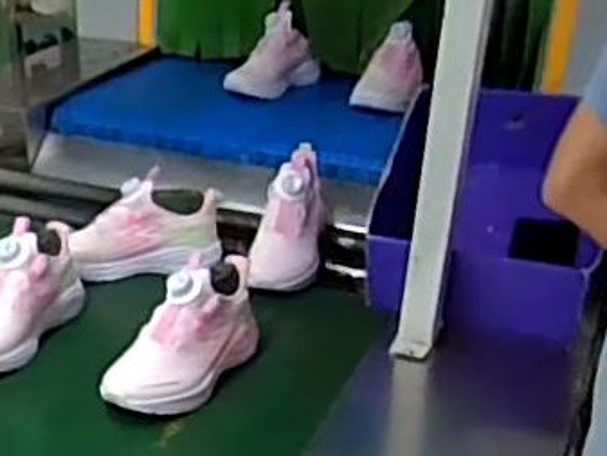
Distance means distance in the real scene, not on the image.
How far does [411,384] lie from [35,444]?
429 millimetres

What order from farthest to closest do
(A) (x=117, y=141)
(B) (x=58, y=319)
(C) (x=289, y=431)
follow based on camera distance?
(A) (x=117, y=141), (B) (x=58, y=319), (C) (x=289, y=431)

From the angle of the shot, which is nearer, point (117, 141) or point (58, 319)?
point (58, 319)

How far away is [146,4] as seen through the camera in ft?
6.57

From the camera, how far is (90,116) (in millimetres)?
1748

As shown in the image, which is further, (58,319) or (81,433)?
(58,319)

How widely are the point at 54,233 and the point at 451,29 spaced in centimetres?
51.7

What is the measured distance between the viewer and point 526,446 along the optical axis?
128.7cm

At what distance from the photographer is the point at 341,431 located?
108.1cm

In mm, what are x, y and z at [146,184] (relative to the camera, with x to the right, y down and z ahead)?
(-209, -56, 1386)

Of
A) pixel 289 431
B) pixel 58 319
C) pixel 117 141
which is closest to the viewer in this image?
pixel 289 431

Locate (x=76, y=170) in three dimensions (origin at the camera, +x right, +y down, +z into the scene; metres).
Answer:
(-0.372, -0.093, 1.700)

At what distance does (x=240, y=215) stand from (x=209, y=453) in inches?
22.63

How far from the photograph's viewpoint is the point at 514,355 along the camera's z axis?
127.0 cm

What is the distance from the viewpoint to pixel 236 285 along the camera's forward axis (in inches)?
46.89

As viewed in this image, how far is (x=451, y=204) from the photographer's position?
44.54 inches

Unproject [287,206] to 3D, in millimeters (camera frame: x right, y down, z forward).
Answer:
(-24, -27, 1396)

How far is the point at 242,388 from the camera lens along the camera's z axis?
1150 mm

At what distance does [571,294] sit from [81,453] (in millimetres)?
563

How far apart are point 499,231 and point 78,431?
1.974 ft

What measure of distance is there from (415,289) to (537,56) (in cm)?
74.1

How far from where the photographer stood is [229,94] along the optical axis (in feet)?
5.89
